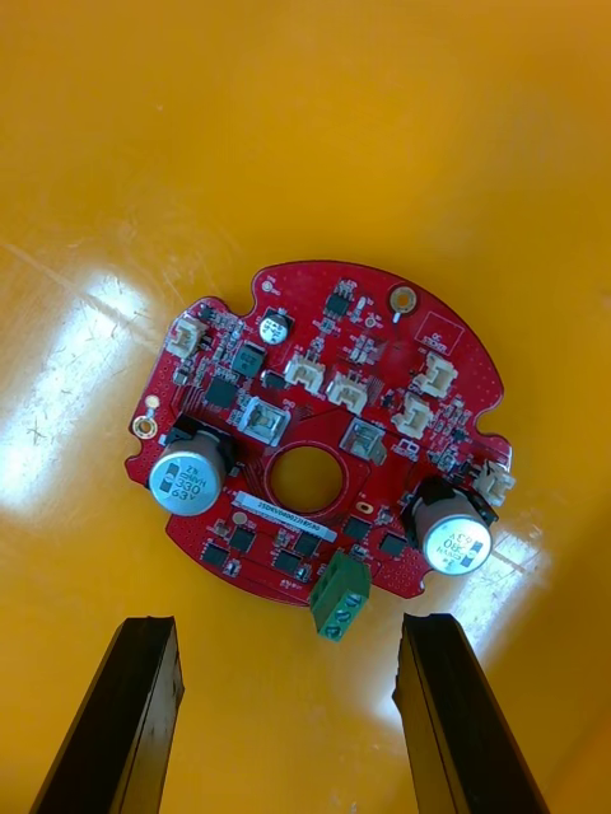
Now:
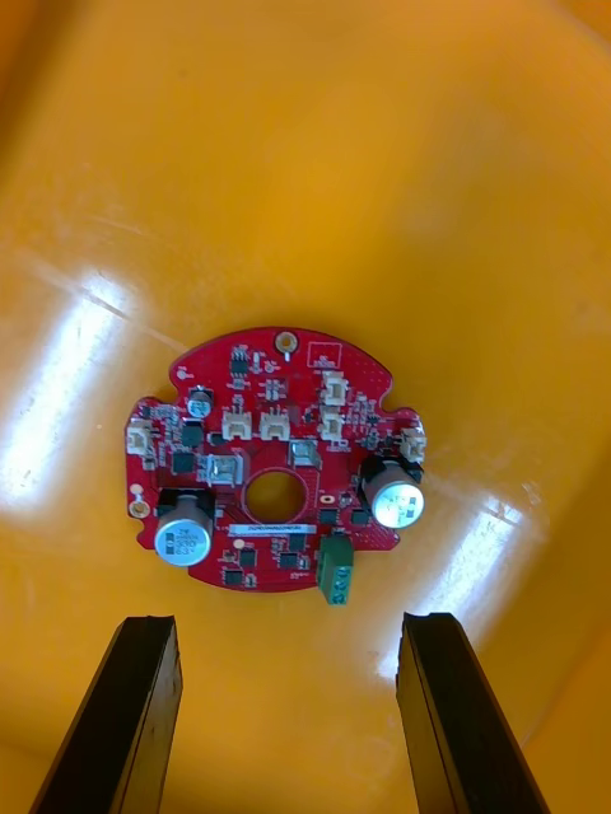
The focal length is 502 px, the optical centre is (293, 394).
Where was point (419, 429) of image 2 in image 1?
moved
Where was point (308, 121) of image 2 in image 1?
[269, 32]
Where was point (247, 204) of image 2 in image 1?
[187, 130]
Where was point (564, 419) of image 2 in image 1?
[578, 431]
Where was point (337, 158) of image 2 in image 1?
[303, 80]
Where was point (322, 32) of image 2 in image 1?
out of view
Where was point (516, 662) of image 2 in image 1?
hidden
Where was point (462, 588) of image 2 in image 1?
hidden
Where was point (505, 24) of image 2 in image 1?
out of view
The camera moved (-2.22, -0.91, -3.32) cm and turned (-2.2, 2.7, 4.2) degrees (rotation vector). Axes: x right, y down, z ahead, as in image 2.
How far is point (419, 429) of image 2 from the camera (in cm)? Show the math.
Match in image 1: it moved, so can't triangulate
Estimated depth ≈ 15.7 cm
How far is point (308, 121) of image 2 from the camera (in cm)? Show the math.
Match in image 1: (269, 32)
Lens distortion: too large to triangulate
Estimated depth ≈ 14.8 cm
